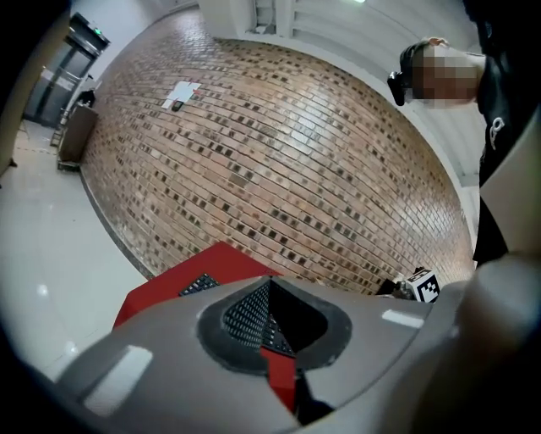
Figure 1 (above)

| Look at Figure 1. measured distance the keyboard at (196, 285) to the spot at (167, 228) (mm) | 686 |
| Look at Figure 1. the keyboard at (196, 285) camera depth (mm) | 318 |
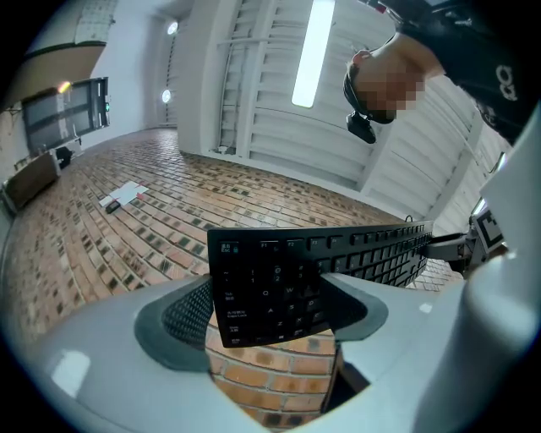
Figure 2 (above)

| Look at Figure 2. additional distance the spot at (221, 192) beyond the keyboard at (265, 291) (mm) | 696 |
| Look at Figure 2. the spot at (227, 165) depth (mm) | 1165 |
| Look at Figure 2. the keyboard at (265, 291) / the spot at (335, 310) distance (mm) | 53 |
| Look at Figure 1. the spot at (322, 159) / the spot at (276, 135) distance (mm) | 320 |
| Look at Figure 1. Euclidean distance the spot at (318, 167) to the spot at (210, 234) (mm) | 790 |
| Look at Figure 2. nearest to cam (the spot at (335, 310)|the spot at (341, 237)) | spot at (335, 310) |
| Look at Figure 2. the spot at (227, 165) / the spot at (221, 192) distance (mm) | 516 |
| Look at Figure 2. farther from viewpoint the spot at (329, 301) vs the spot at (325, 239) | spot at (325, 239) |
